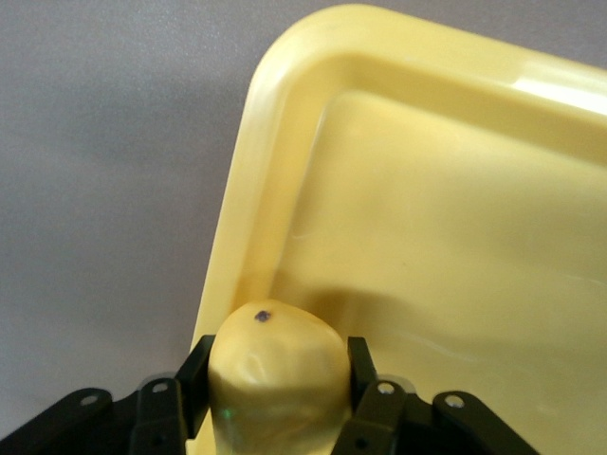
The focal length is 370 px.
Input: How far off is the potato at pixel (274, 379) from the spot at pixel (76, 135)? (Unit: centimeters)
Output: ~15.6 cm
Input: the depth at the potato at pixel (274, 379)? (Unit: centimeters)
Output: Its depth is about 12.2 cm.
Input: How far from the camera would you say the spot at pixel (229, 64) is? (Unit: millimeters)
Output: It's 158 mm away.
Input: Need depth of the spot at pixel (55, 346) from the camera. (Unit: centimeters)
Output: About 22.9 cm from the camera.
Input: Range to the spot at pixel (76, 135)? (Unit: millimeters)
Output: About 183 mm.
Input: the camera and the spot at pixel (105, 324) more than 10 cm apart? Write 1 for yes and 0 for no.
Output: 1
